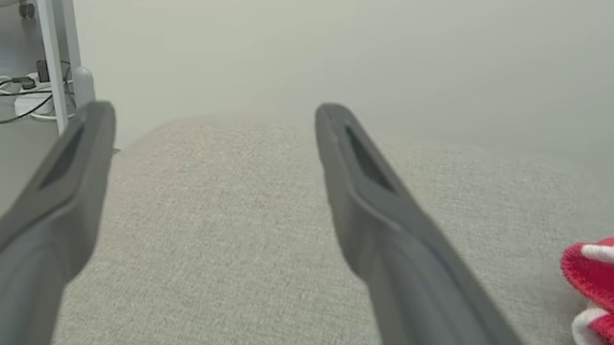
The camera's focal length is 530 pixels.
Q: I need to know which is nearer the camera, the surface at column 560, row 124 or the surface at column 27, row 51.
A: The surface at column 560, row 124.
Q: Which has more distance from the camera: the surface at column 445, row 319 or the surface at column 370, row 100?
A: The surface at column 370, row 100.
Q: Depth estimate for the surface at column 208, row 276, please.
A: 320 mm.
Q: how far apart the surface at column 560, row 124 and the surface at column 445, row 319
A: 730 mm.
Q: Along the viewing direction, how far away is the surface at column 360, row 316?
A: 299 mm.
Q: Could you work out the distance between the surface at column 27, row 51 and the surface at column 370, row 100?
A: 1381 mm.
